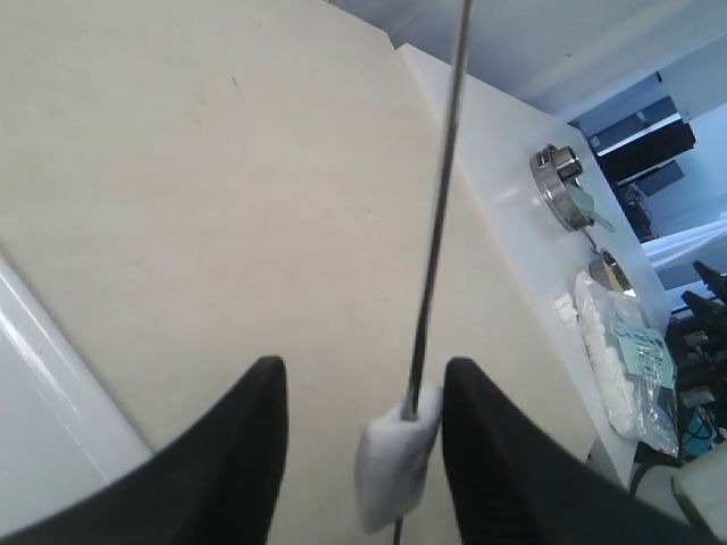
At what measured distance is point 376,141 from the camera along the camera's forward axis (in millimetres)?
692

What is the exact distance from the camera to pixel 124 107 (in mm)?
383

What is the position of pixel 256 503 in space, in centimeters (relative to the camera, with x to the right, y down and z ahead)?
(-1.8, 4.2, 9.3)

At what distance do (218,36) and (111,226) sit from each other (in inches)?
10.29

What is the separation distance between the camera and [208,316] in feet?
1.165

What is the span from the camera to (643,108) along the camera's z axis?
15.936 ft

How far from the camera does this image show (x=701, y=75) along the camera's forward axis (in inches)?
143.07

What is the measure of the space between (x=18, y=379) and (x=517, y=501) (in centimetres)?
25.1

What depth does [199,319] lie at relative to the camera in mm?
348

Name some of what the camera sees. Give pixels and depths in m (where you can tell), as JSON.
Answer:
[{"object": "metal fitting", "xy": [560, 183], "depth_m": 1.178}, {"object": "white ledge", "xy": [511, 148], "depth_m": 1.195}, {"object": "skewer", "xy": [436, 226]}]

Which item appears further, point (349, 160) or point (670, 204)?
point (670, 204)

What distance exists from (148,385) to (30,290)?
7.6cm

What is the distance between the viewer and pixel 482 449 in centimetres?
8.8

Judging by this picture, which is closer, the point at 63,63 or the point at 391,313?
the point at 63,63

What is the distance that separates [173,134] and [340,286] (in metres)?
0.182

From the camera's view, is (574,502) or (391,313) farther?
(391,313)

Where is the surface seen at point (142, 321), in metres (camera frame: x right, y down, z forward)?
(-0.124, 0.042, 0.317)

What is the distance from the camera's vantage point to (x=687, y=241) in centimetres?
329.2
